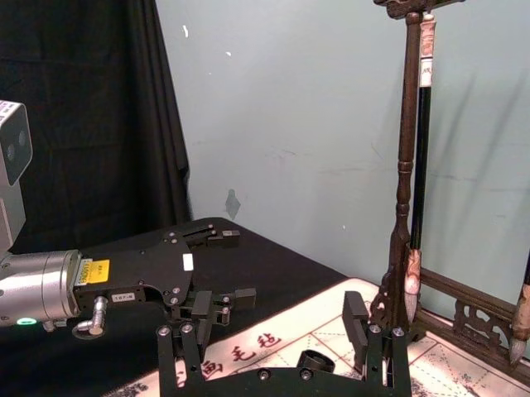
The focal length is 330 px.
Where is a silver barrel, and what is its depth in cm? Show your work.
Pixel: (36, 280)
Edge pixels: (38, 253), (42, 321)
Size in the image = √((42 − 38)² + (321 − 253)²) = 68 px
True size ≈ 5.4 cm
Depth = focal length × true size / size in the image = 330 × 5.4 / 68 = 26.2 cm
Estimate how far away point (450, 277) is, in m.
0.385
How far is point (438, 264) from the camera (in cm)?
39.4
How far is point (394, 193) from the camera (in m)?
0.425
